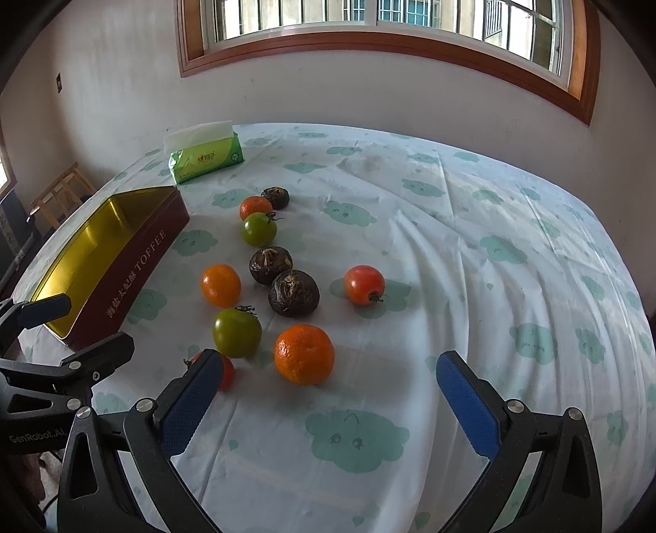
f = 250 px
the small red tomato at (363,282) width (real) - 0.03 meters
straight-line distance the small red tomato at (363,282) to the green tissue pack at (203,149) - 0.37 meters
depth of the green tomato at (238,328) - 0.16 meters
